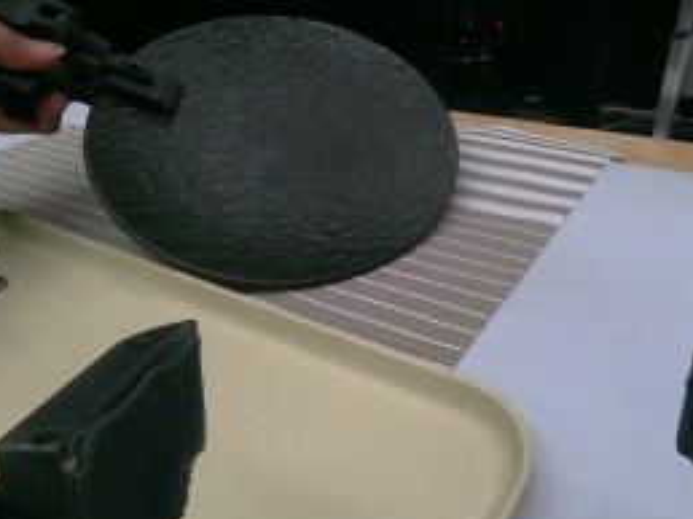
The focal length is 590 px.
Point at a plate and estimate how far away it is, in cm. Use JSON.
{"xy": [272, 143], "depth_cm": 34.4}
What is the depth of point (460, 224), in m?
0.33
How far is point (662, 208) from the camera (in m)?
0.32
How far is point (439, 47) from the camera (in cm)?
151.6
